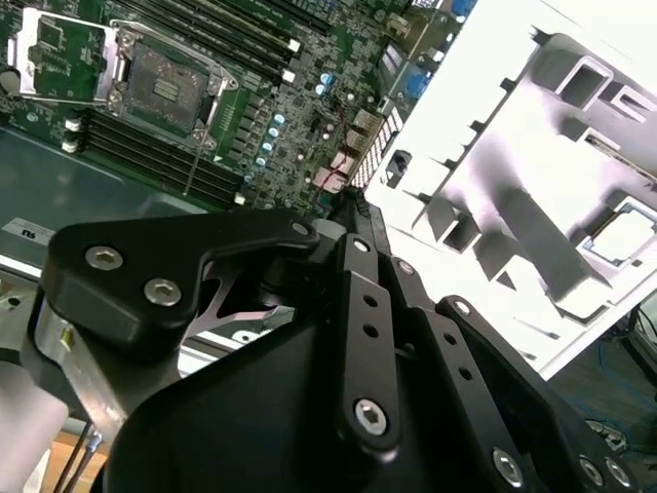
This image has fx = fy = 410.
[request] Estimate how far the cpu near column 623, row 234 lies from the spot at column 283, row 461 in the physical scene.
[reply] Looks like 0.430 m.
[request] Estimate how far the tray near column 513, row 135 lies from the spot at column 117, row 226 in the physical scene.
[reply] Looks like 0.348 m.
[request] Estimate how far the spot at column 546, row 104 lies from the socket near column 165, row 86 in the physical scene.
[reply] Looks like 0.313 m.
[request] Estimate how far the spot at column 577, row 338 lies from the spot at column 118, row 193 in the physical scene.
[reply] Looks like 0.517 m.
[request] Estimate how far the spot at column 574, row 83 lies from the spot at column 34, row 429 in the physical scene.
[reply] Looks like 0.567 m.
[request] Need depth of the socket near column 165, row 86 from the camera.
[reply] It's about 0.324 m away.
